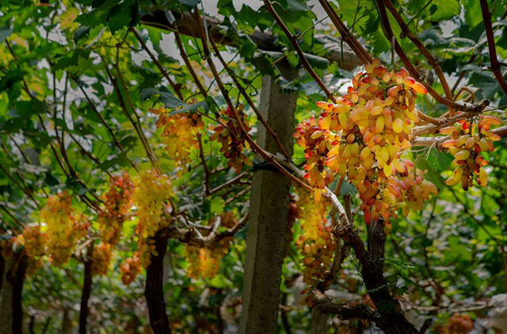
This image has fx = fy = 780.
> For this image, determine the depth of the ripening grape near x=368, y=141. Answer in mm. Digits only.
1427
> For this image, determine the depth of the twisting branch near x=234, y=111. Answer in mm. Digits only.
2004
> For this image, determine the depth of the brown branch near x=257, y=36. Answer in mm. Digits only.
2518
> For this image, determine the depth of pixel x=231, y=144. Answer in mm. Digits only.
2101
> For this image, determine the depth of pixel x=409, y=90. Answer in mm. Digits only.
1449
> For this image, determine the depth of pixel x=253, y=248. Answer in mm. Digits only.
2345
